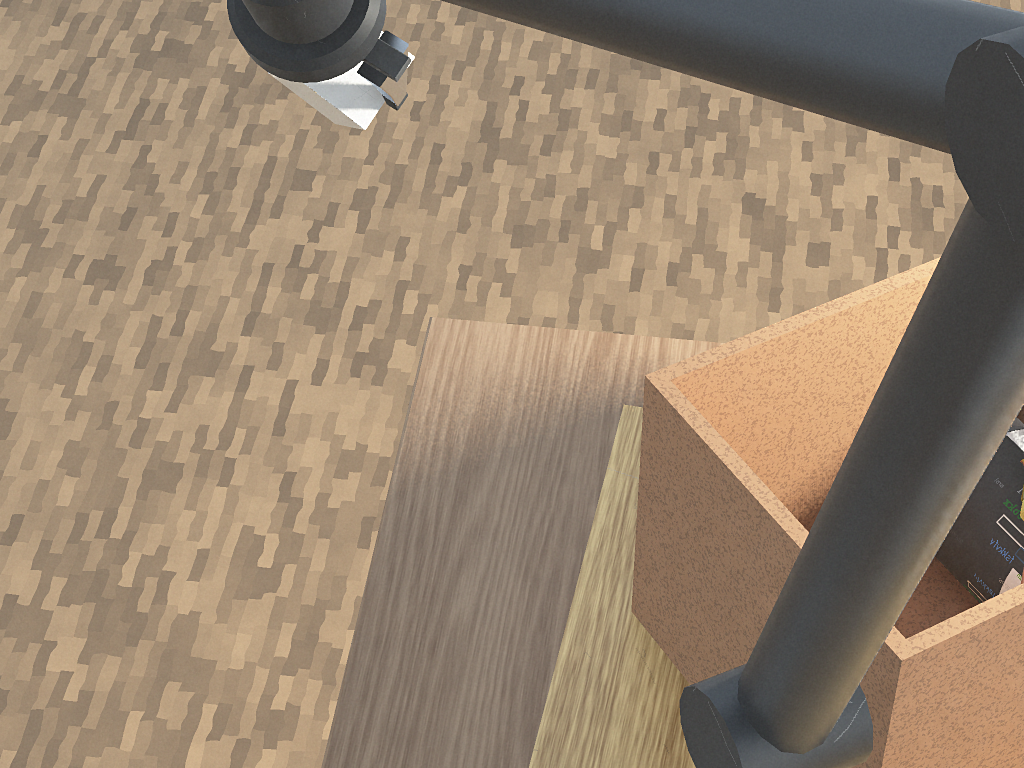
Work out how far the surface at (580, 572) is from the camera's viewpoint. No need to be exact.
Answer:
Around 1.2 m
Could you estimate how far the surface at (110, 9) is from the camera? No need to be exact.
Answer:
Around 2.8 m
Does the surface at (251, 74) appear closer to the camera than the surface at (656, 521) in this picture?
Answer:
No
